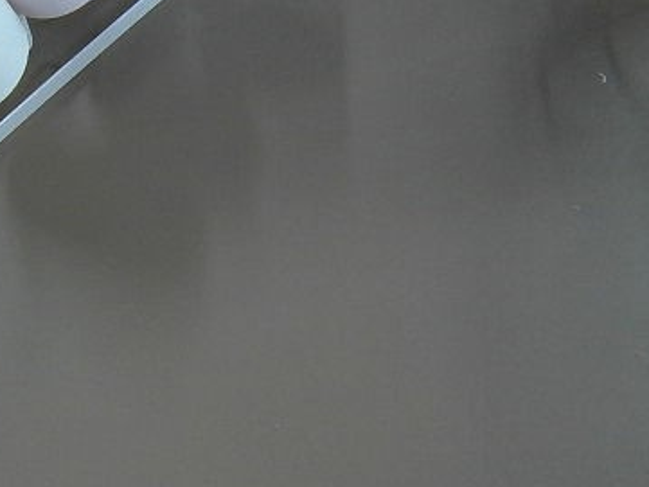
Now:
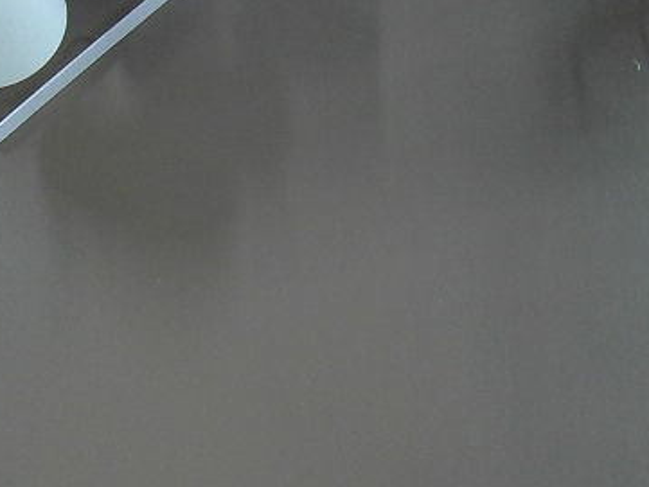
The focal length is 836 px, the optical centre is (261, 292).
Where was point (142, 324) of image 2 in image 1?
[115, 351]
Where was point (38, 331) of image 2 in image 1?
[10, 361]
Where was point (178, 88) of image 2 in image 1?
[146, 113]
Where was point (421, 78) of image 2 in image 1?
[388, 96]
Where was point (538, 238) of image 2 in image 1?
[508, 253]
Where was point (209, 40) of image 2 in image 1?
[176, 63]
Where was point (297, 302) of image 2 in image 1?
[269, 325]
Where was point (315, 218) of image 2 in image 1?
[285, 239]
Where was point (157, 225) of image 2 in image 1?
[127, 251]
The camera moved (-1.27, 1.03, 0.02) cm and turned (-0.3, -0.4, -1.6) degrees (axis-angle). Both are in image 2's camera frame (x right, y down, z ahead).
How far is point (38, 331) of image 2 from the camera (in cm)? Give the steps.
In image 1: (10, 361)
Lens distortion: small
Corrected for the turn = (10, 361) rotated by (0.3, 0.4, 1.6) degrees = (15, 350)
Shift in x = 15 − 38 = -23 px
Pixels from centre = 15 − 261 = -246 px
Depth = (focal length × move right − pixels from centre × move ahead) / shift = (836 × (-1.27) − (-246) × 0.02) / (-23) = (-1061.72 − (-4.92)) / (-23) = -1056.8 / (-23) = 45.9 cm
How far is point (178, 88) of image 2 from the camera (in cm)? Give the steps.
In image 1: (146, 113)
Lens distortion: small
Corrected for the turn = (146, 113) rotated by (0.3, 0.4, 1.6) degrees = (157, 106)
Shift in x = 157 − 178 = -21 px
Pixels from centre = 157 − 261 = -104 px
Depth = (focal length × move right − pixels from centre × move ahead) / shift = (836 × (-1.27) − (-104) × 0.02) / (-21) = (-1061.72 − (-2.08)) / (-21) = -1059.64 / (-21) = 50.5 cm
